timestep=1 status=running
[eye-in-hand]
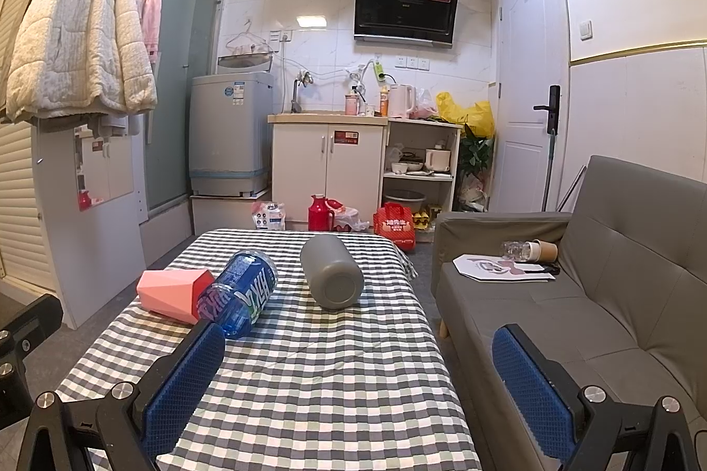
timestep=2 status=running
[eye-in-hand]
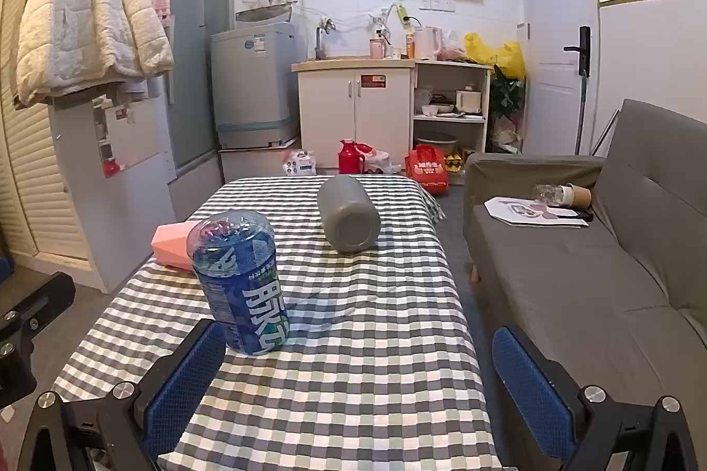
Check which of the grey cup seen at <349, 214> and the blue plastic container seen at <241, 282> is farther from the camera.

The grey cup

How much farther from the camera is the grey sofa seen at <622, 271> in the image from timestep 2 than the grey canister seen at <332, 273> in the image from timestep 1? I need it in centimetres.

26.6 centimetres

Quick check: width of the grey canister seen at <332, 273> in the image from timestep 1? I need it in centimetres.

6.6 centimetres

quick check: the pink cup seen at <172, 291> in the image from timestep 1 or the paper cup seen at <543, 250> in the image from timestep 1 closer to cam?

The pink cup

